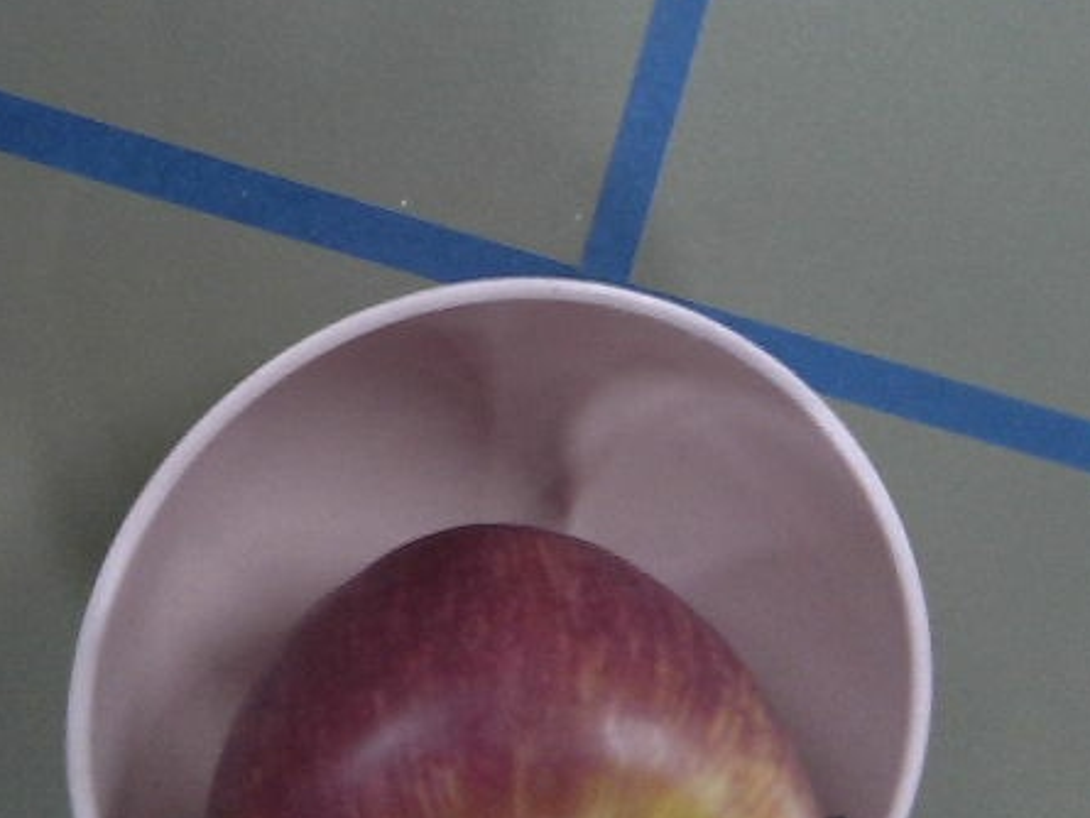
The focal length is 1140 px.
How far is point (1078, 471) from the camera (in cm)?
22.9
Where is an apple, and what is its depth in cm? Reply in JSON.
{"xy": [498, 679], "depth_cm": 13.5}
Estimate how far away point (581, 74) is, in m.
0.210
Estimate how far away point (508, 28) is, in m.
0.208
